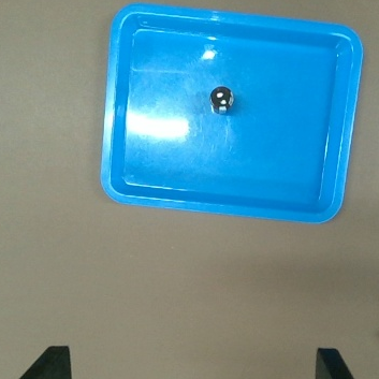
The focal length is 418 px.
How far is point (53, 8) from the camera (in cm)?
56.3
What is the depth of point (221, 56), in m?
0.572
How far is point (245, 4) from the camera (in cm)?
56.5
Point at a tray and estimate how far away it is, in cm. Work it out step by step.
Pixel: (162, 154)
Edges: (105, 100), (354, 126)
Size in pixels = sqrt((354 - 105)**2 + (126 - 100)**2) = 250 px
True size ~ 33.6 cm
Depth = focal length * true size / size in pixels = 418 * 33.6 / 250 = 56.2 cm
